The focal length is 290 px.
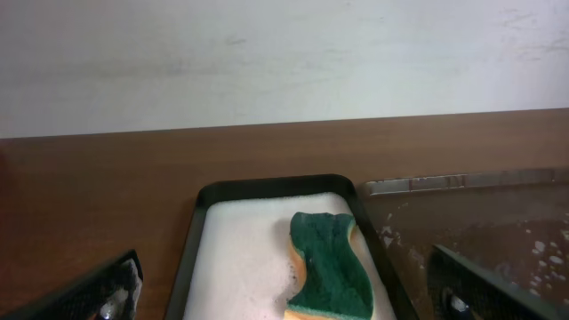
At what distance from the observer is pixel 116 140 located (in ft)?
1.876

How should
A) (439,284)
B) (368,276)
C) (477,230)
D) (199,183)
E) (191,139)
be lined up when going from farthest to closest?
(191,139), (199,183), (477,230), (368,276), (439,284)

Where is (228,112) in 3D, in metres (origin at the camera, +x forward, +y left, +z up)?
(0.606, 0.118, 0.101)

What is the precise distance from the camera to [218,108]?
59.9 cm

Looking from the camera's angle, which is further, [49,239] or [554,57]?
[554,57]

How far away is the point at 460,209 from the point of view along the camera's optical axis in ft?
1.197

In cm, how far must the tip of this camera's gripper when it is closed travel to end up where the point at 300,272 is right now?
18.7

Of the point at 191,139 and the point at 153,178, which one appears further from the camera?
the point at 191,139

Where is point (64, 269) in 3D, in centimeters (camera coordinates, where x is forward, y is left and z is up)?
(30.2, 23.4, -11.6)

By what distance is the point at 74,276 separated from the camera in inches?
11.57

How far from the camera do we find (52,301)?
62mm

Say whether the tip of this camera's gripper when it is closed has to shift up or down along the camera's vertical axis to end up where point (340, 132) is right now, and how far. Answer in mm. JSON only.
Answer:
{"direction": "up", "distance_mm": 89}

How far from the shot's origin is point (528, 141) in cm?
52.3

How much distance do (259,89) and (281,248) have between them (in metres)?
0.373

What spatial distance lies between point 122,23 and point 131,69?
0.265 feet

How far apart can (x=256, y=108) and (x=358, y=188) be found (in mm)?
301

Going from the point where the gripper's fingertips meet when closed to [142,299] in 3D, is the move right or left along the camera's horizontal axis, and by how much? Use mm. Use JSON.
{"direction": "left", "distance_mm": 134}

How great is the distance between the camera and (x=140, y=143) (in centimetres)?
55.7

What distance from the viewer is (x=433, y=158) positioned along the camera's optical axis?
1.570 feet

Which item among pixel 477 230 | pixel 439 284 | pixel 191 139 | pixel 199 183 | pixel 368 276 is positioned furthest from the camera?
pixel 191 139

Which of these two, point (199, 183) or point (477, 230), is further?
point (199, 183)

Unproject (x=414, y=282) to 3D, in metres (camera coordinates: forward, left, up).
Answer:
(0.275, -0.124, -0.117)

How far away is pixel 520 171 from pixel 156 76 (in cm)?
63.7

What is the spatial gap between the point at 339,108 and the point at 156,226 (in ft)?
1.405

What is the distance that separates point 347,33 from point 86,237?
1.737 ft

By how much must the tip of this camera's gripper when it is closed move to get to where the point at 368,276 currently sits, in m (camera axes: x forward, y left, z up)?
(0.169, -0.077, -0.072)

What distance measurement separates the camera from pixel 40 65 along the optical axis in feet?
1.739
